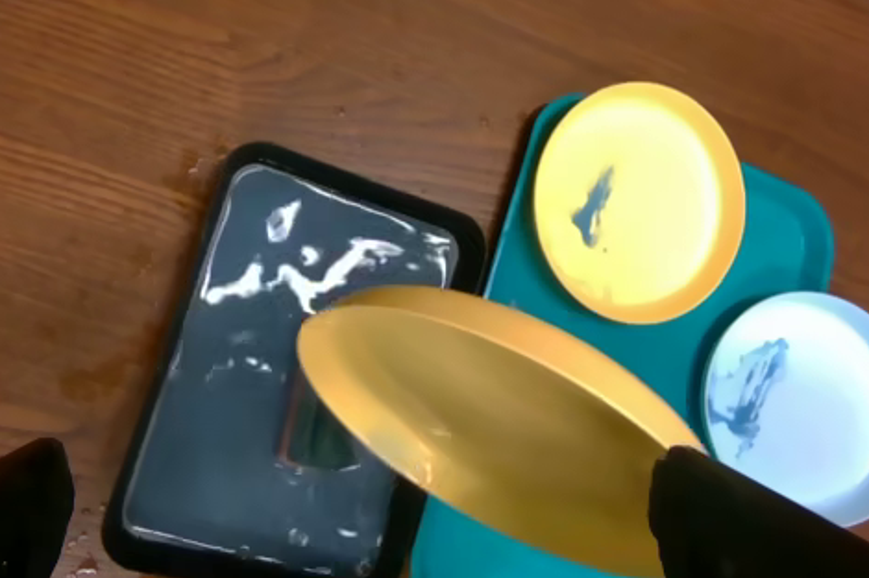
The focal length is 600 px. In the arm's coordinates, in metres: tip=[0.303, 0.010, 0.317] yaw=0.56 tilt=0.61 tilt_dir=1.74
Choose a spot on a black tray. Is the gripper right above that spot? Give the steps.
Black tray: pixel (232, 386)
Spot straight below the gripper: (237, 355)
Error right in the image ≈ -0.002 m
Error up in the image ≈ -0.021 m
Image right, in the arm's axes = (cos(yaw), sin(yaw)) = (cos(0.56), sin(0.56)) = (0.847, 0.531)
Image up, in the arm's axes = (-sin(yaw), cos(yaw)) = (-0.531, 0.847)
Move = error right × image right + error up × image up = -0.002 × (0.847, 0.531) + (-0.021) × (-0.531, 0.847) = (0.009, -0.019) m
Goal = tip + move = (0.303, 0.010) + (0.009, -0.019) = (0.312, -0.009) m
Length of the move = √(0.009² + (-0.019)²) = 0.021 m
Lined up (within 0.02 m)? 0.021 ≥ 0.02, so no
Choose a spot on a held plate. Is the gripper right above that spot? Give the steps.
Held plate: pixel (511, 425)
Spot straight below the gripper: (237, 355)
Error right in the image ≈ 0.112 m
Error up in the image ≈ -0.022 m
Image right, in the arm's axes = (cos(yaw), sin(yaw)) = (cos(0.56), sin(0.56)) = (0.847, 0.531)
Image up, in the arm's axes = (-sin(yaw), cos(yaw)) = (-0.531, 0.847)
Move = error right × image right + error up × image up = 0.112 × (0.847, 0.531) + (-0.022) × (-0.531, 0.847) = (0.107, 0.041) m
Goal = tip + move = (0.303, 0.010) + (0.107, 0.041) = (0.410, 0.051) m
Length of the move = √(0.107² + 0.041²) = 0.115 m
Lined up (within 0.02 m)? 0.115 ≥ 0.02, so no
